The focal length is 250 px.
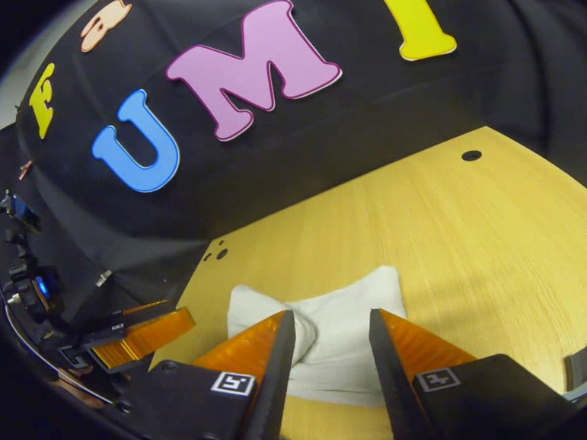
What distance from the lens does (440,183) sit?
1.639ft

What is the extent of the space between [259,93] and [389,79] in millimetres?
336

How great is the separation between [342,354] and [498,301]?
23.6 centimetres

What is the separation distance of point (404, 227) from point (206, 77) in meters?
0.60

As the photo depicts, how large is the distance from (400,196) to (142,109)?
740 millimetres

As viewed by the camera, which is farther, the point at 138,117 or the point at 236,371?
the point at 138,117

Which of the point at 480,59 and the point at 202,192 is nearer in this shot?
the point at 480,59

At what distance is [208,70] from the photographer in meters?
0.45

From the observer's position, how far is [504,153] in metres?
0.42

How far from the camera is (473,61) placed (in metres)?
0.39

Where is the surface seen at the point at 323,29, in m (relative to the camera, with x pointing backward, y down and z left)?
(-0.384, -0.486, -0.046)

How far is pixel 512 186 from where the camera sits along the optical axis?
0.34 meters

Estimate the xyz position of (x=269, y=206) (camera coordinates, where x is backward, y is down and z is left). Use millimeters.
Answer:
(-830, -51, 82)

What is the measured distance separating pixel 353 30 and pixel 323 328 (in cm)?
70.0

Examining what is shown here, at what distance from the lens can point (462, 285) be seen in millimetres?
284

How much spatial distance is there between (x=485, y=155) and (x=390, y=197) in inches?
11.86

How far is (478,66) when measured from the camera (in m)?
0.39

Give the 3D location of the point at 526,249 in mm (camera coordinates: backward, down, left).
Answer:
(-238, 58, -346)

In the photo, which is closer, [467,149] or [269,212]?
[467,149]

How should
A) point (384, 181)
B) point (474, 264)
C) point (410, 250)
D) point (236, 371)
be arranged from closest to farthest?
point (236, 371), point (474, 264), point (410, 250), point (384, 181)

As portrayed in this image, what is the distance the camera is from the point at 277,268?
613 millimetres

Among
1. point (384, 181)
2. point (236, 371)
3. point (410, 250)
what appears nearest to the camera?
point (236, 371)

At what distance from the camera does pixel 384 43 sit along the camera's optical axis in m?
0.41
